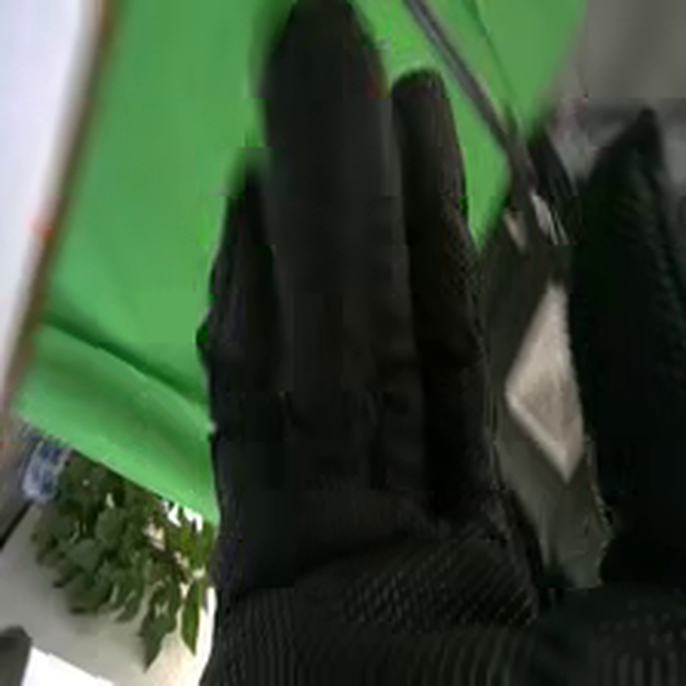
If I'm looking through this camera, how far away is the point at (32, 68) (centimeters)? about 25.6 cm
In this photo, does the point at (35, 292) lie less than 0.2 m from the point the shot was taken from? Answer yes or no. no
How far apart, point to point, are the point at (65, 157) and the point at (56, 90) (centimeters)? about 5.0 cm
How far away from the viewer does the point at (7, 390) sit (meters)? about 0.351 m
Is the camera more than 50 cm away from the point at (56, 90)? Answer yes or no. no
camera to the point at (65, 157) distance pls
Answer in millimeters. about 328 mm
